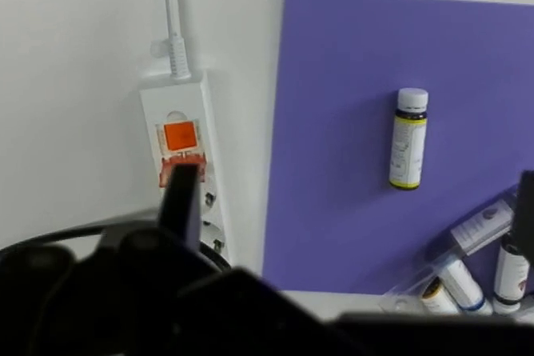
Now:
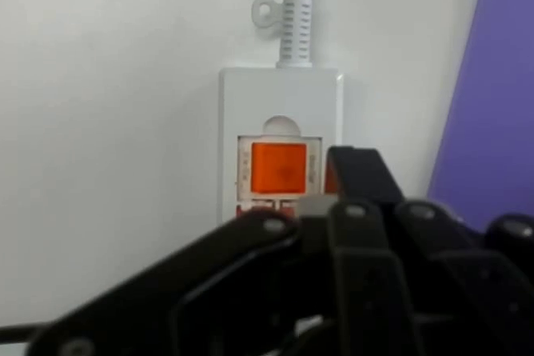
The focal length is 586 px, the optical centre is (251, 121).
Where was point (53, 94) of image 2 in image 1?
[46, 106]
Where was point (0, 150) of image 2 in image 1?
[24, 142]
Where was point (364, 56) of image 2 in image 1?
[223, 58]
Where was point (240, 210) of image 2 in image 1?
[164, 160]
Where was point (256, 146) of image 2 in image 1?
[165, 126]
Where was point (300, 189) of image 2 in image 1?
[194, 144]
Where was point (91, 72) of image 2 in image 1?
[66, 91]
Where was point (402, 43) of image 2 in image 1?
[243, 47]
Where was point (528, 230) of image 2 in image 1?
on the gripper
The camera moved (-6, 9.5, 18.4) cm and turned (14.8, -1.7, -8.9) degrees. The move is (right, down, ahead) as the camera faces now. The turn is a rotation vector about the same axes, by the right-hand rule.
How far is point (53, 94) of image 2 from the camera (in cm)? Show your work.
In image 1: (46, 106)
Lens distortion: small
Without the rotation = (46, 106) rotated by (-14.8, 1.7, 8.9) degrees = (54, 228)
Shift in y = 228 - 94 = 134 px
Pixels from centre = 228 - 121 = 107 px
Depth = (focal length × move down - pixels from centre × move ahead) / shift = (586 × 9.5 - 107 × 18.4) / 134 = (5567 - 1968.8) / 134 = 3598.2 / 134 = 26.9 cm
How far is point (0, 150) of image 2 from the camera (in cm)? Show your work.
In image 1: (24, 142)
Lens distortion: small
Without the rotation = (24, 142) rotated by (-14.8, 1.7, 8.9) degrees = (24, 261)
Shift in y = 261 - 150 = 111 px
Pixels from centre = 261 - 121 = 140 px
Depth = (focal length × move down - pixels from centre × move ahead) / shift = (586 × 9.5 - 140 × 18.4) / 111 = (5567 - 2576) / 111 = 2991 / 111 = 26.9 cm
